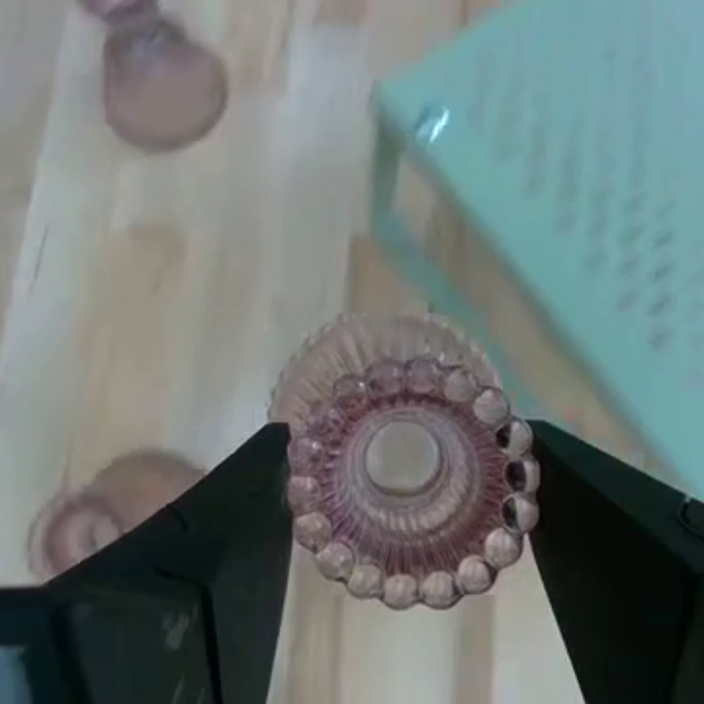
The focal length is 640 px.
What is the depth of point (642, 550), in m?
0.07
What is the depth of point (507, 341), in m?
0.34
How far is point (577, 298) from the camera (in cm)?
20.5
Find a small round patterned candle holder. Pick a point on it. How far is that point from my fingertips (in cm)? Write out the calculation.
Where the fingertips would meet: pixel (423, 462), depth: about 10.9 cm
Small round patterned candle holder: pixel (411, 462), depth: about 9.7 cm
Ahead = object depth - fingertip depth = 9.7 - 10.9 = -1.2 cm
Right of the fingertips: about -0.3 cm
Down from the fingertips: about -0.2 cm
Distance = sqrt(ahead^2 + right^2 + down^2) = sqrt((-1.2)^2 + (-0.3)^2 + (-0.2)^2) = 1.3 cm
